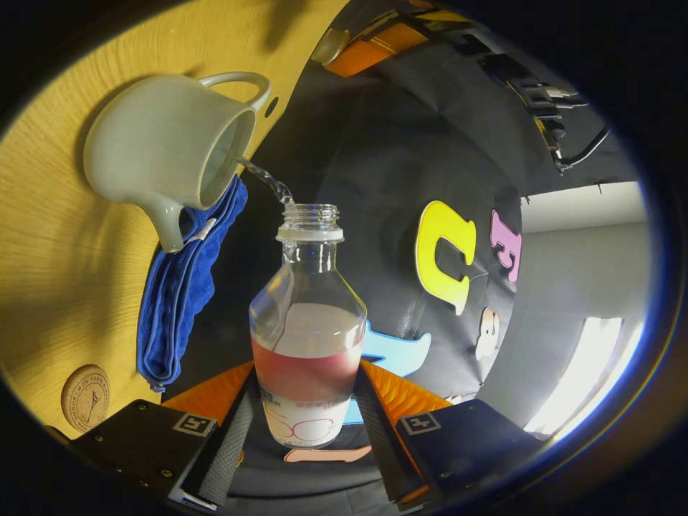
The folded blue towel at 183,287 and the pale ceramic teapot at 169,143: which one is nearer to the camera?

pale ceramic teapot

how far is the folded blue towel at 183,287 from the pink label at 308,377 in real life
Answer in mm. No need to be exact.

185

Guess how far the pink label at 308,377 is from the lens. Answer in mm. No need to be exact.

87

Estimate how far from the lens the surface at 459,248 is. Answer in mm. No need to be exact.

707

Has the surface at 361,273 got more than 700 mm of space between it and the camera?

No.

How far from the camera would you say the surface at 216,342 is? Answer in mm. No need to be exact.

384

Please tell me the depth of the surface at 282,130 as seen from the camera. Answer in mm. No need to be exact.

507

